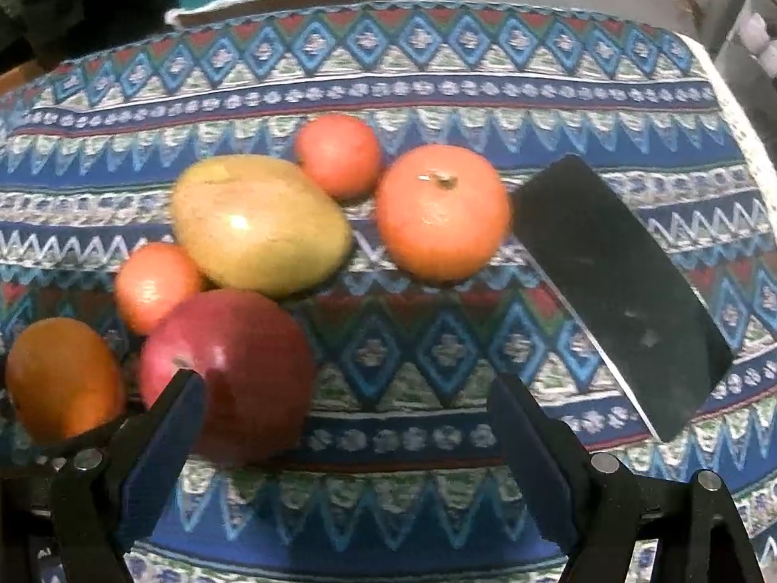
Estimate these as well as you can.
> Moving sideways, through which edge could the red apple leave the frame after the shorter trip: left or right?
Left.
> Would the tangerine at (442, 206) have to shift right in the image to move horizontally toward the red apple?
No.
> Approaching the green-yellow fruit at (250, 219) to sweep it apart from the tangerine at (442, 206): come at it from the left or right, in camera terms?
Right.
> If fog creeps into the image from the top edge, which of the red apple or the green-yellow fruit at (250, 219) is swallowed first?
The green-yellow fruit.
> Sliding a ruler held flat across the picture from its bottom edge upward, which of the tangerine at (442, 206) or the red apple does the ruler reach first?
The red apple.
